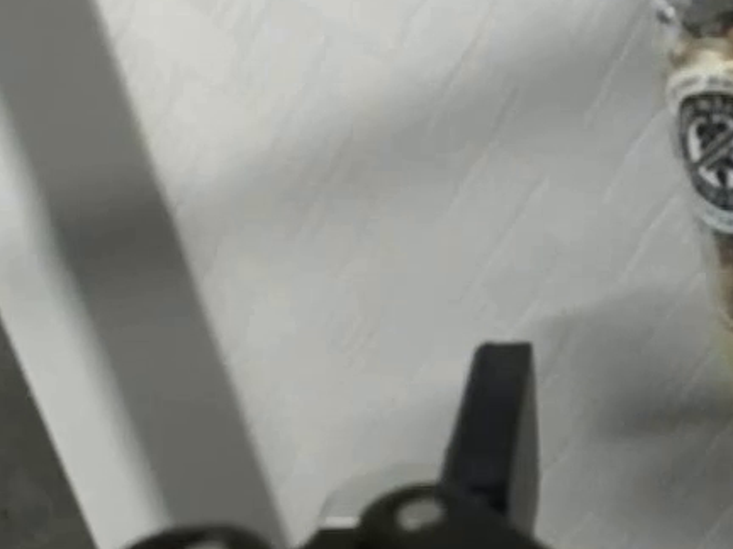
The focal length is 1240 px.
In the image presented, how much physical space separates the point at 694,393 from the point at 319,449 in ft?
0.190

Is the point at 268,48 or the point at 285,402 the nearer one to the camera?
the point at 268,48

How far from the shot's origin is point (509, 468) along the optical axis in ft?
0.412

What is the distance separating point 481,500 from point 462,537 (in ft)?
0.037

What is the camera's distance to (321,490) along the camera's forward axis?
0.643ft

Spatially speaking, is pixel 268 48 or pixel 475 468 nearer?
pixel 475 468

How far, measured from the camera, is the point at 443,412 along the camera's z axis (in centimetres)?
18.4

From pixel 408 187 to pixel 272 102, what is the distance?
0.022 m

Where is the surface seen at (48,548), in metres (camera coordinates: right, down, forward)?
(-0.093, 0.083, 0.408)

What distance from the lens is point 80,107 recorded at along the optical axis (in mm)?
178

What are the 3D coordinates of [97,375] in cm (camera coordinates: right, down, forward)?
(-3.6, 1.4, 18.2)

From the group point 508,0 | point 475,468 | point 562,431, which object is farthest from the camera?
point 562,431

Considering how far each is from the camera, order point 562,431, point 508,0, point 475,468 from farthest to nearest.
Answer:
point 562,431, point 508,0, point 475,468

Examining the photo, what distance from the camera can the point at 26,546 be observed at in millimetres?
410

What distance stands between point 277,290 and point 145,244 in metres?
0.019

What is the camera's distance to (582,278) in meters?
0.170

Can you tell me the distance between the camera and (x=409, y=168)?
172 mm

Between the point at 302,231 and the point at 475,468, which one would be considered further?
the point at 302,231

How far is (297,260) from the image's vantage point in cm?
18.3

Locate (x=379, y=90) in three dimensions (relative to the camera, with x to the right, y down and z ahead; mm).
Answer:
(2, -25, 169)

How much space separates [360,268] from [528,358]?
0.038 metres

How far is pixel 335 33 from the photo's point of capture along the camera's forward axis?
0.168m

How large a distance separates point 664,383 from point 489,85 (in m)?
0.049
